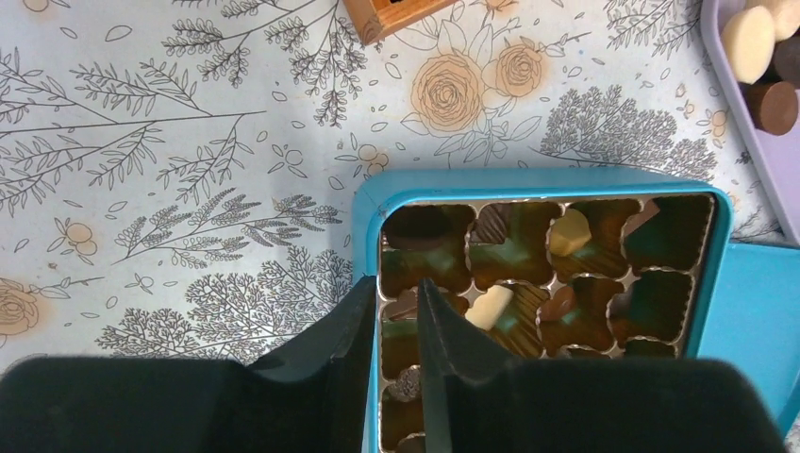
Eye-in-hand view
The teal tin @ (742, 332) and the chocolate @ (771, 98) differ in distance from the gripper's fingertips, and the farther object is the teal tin.
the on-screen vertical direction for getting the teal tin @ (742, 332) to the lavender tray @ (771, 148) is up
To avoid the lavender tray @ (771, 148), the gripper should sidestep left.
